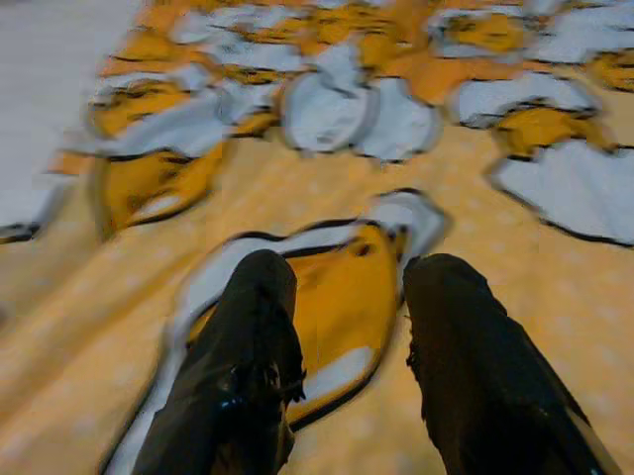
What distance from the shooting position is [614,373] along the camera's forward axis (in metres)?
0.223

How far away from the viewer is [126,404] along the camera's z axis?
0.732 ft

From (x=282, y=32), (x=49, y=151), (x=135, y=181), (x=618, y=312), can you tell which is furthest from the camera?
(x=282, y=32)

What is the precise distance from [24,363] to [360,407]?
0.645 ft

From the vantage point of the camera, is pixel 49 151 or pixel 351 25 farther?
pixel 351 25

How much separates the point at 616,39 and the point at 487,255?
1.374 feet

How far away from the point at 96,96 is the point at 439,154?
1.494ft

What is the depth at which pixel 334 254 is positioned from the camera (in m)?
0.275

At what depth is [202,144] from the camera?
40.1 cm

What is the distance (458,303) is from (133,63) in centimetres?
66.0

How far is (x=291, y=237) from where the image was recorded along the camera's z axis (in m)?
0.296

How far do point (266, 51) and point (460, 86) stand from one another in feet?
0.921

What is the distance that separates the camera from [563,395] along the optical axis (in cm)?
6.4

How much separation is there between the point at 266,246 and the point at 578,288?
0.679ft

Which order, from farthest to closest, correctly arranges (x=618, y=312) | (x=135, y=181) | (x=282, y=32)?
(x=282, y=32)
(x=135, y=181)
(x=618, y=312)

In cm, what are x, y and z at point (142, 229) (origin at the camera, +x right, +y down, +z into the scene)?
(-13.2, -0.7, 31.0)

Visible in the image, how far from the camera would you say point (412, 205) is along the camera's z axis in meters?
0.309

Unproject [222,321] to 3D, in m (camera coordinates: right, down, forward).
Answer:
(-0.017, 0.015, 0.073)

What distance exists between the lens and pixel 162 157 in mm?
379

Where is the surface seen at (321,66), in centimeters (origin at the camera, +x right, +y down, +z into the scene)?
(0.8, -20.2, 47.7)

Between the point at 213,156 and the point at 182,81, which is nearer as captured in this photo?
the point at 213,156

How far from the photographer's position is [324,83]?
1.501ft

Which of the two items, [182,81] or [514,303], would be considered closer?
[514,303]
